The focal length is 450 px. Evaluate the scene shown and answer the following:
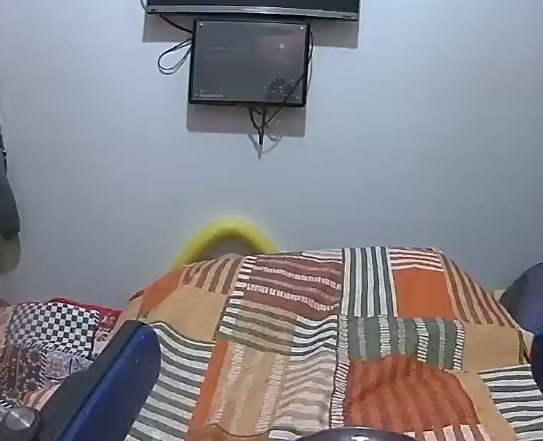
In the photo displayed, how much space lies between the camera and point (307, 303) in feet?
2.560

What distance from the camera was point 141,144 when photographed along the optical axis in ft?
4.972

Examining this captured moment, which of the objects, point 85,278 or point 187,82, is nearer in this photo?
point 187,82

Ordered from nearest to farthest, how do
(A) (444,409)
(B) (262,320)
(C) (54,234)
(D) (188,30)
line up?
(A) (444,409) < (B) (262,320) < (D) (188,30) < (C) (54,234)

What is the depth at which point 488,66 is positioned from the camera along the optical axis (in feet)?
4.836

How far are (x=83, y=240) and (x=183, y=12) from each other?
0.895m

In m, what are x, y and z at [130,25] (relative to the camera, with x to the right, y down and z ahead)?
(-0.522, -0.669, 1.415)

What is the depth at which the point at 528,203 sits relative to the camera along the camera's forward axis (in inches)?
63.47

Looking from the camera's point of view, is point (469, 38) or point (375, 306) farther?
point (469, 38)

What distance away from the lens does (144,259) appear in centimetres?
161.3

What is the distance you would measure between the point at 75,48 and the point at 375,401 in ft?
4.897

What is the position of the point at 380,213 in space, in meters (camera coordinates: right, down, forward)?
(0.400, -0.026, 1.600)

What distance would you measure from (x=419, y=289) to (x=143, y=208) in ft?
3.509

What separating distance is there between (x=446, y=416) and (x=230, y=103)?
3.870 ft

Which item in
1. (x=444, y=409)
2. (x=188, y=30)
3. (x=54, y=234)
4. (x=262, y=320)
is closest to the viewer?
(x=444, y=409)

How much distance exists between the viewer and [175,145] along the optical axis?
1.523m

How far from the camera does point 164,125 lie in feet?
4.932

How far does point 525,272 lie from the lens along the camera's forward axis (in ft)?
5.127

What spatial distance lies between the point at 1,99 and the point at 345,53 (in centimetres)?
131.9

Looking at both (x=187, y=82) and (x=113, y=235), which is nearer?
(x=187, y=82)

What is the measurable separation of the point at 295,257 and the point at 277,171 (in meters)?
0.692

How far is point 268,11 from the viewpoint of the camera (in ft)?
4.436

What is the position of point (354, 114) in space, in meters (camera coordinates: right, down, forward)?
(0.285, -0.374, 1.511)
